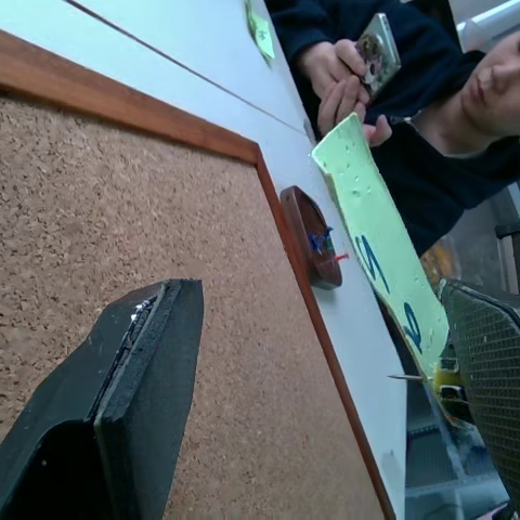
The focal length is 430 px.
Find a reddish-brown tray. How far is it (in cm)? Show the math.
Location: (309, 233)
Opposite edges: (294, 186), (333, 288)
Span in pixels = sqrt((333 - 294)**2 + (288 - 186)**2) = 109 px
Actual span ~ 9.8 cm
Depth = focal length * actual span / span in pixels = 430 * 9.8 / 109 = 38.7 cm
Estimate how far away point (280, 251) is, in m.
0.286
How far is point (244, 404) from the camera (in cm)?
17.3
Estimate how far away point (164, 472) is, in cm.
7.2
